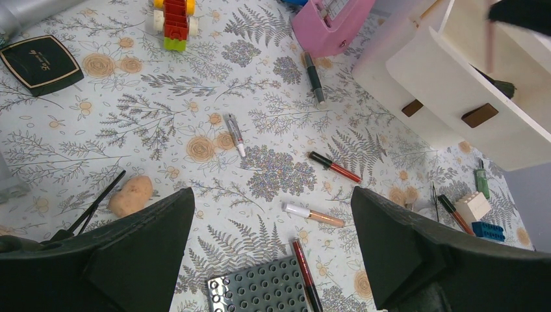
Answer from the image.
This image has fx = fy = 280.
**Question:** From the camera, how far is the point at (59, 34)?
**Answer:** About 38.1 centimetres

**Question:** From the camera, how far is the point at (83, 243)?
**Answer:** About 7.4 centimetres

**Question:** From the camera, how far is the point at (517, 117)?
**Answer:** About 35.4 centimetres

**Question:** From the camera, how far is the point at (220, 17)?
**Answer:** About 50.3 centimetres

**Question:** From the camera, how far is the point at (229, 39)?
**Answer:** About 49.4 centimetres

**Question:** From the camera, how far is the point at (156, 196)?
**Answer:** About 36.1 centimetres

